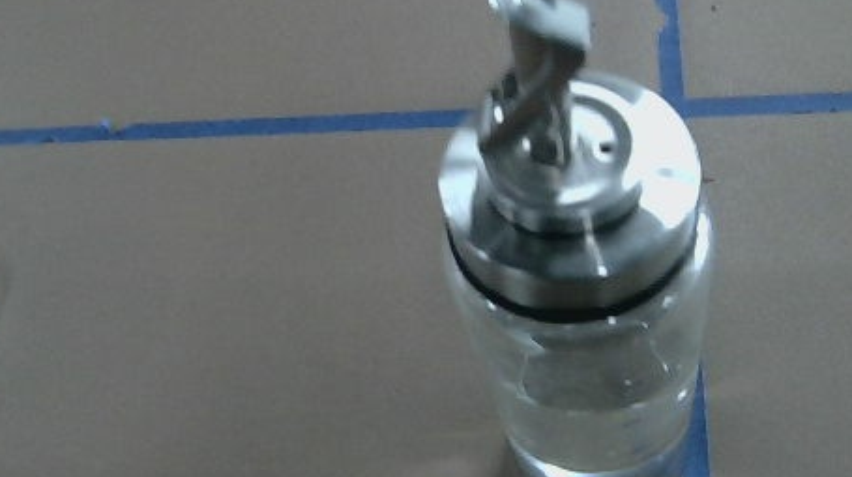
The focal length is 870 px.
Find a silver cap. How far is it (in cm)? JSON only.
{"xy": [570, 182], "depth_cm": 16.0}
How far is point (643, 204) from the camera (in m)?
0.162
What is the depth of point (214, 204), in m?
0.388
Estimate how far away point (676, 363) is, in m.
0.203
